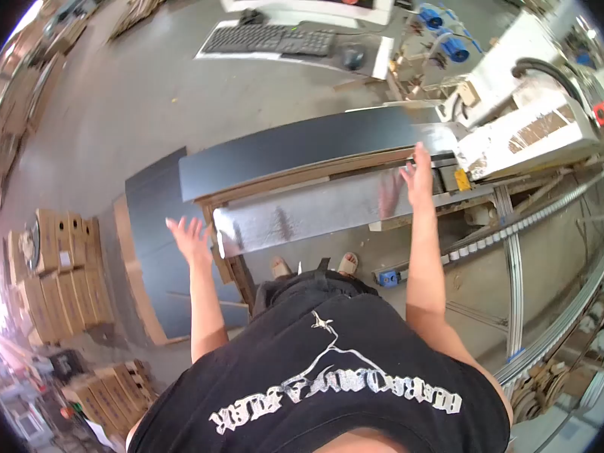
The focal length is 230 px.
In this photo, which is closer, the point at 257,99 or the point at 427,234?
the point at 427,234

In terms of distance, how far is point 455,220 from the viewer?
4.950 feet

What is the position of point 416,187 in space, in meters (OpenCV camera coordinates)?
(0.244, -0.085, 0.447)

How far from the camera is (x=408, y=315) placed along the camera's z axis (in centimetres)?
40.8

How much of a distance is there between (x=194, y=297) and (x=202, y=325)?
6.5cm

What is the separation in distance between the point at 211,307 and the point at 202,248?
14.2 cm

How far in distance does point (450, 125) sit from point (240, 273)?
1.32 m

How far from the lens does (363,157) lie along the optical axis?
0.51 metres

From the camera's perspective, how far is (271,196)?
1.982 feet

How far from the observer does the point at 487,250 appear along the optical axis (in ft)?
4.29

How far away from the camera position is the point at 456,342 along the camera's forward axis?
0.26 m

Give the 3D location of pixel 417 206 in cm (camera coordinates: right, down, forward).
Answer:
(24.6, -4.2, 44.9)

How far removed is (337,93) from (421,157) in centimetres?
139.6

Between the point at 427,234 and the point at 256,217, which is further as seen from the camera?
the point at 256,217

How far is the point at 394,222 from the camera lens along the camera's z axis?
2.987 ft

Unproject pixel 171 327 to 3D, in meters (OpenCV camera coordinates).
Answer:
(-0.828, 0.635, 1.198)

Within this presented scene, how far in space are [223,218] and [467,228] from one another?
1.80m

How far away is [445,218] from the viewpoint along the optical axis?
1.52 m

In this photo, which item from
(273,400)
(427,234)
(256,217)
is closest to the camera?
(273,400)

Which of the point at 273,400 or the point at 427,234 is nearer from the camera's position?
the point at 273,400

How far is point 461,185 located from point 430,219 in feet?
0.77

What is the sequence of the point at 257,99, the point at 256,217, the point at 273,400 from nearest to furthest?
the point at 273,400
the point at 256,217
the point at 257,99

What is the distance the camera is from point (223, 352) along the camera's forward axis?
24.1cm
